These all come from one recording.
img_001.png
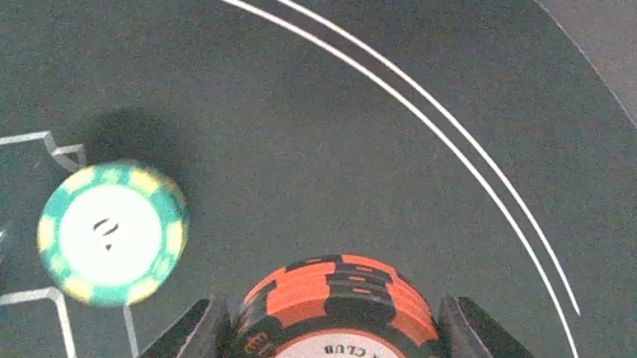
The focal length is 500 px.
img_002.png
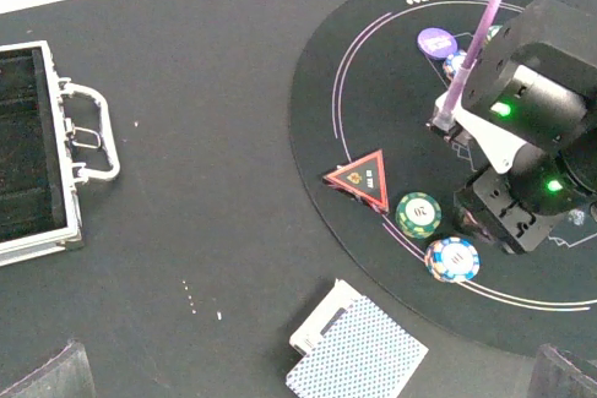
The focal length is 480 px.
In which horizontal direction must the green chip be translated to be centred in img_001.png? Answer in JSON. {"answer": "right"}
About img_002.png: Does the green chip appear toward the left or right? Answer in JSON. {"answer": "right"}
